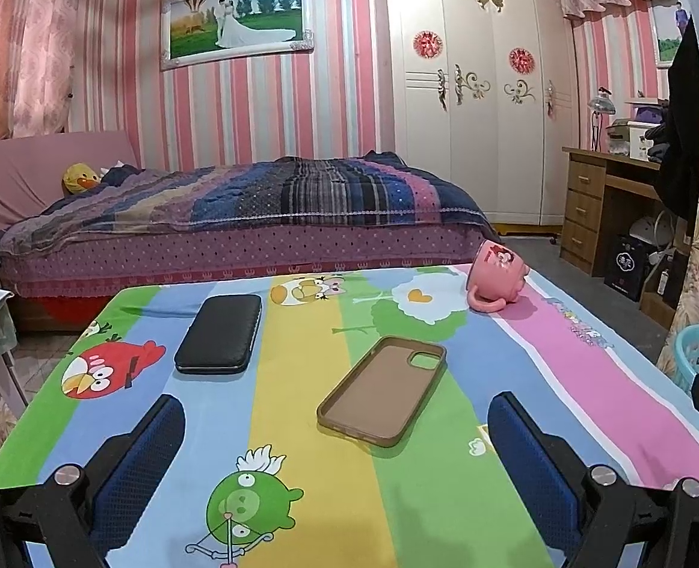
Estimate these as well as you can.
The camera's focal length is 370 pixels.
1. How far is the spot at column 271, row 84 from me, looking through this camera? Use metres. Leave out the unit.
2.73
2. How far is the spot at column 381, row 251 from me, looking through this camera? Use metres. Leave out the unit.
1.23
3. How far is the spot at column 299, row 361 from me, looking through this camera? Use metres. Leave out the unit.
0.38
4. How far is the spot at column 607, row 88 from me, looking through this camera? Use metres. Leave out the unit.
1.99
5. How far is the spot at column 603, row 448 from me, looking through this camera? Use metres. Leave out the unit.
0.23
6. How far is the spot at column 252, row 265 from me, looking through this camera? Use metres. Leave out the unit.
1.22
